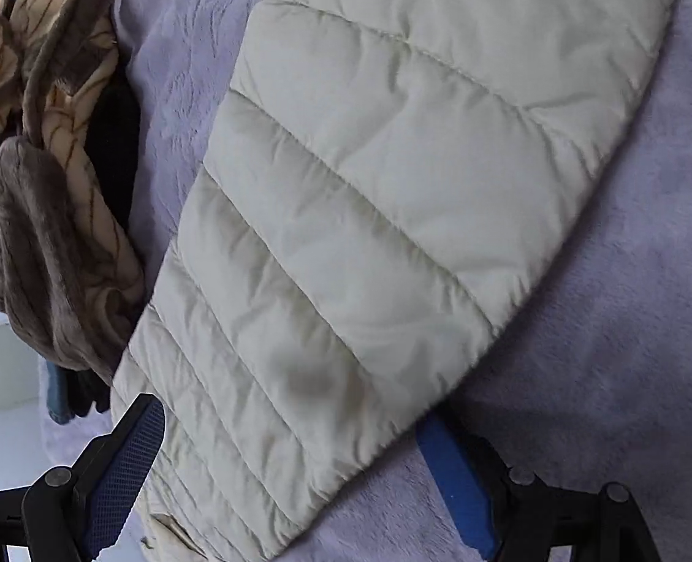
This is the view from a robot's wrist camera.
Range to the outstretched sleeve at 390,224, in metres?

0.096 m

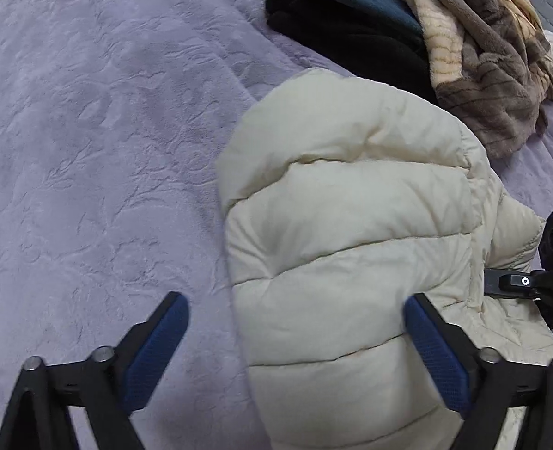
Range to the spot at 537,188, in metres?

0.334 m

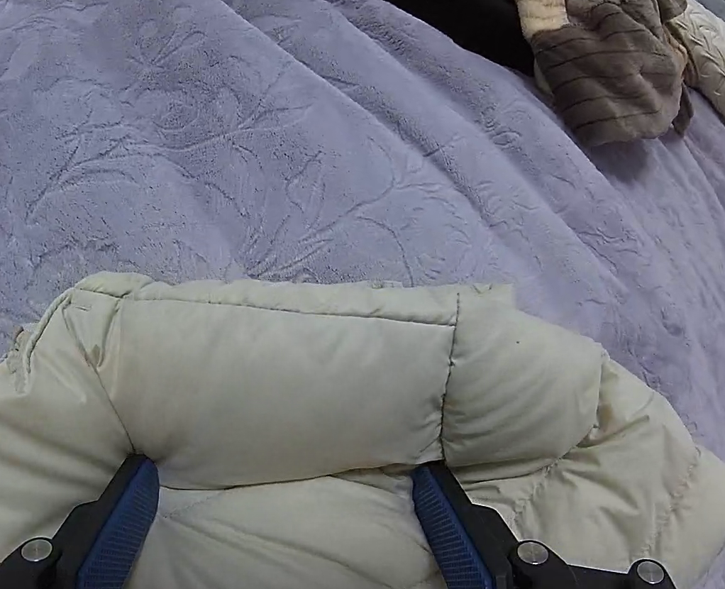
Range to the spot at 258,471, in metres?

0.100 m

